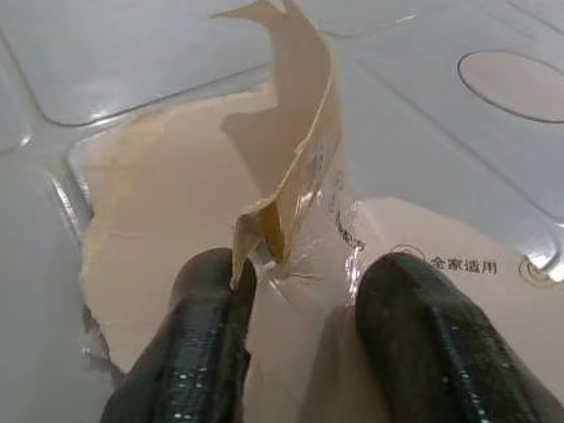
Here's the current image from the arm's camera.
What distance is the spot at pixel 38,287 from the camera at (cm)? 10.9cm, roughly.
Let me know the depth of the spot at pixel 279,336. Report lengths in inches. Its depth is about 3.8in.
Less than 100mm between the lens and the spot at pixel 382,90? Nope.
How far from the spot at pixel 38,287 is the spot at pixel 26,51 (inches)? Roughly 3.6in.
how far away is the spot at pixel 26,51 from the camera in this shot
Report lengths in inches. About 6.6in.
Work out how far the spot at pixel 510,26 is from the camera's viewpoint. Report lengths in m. Roughly 0.222m from the viewpoint.
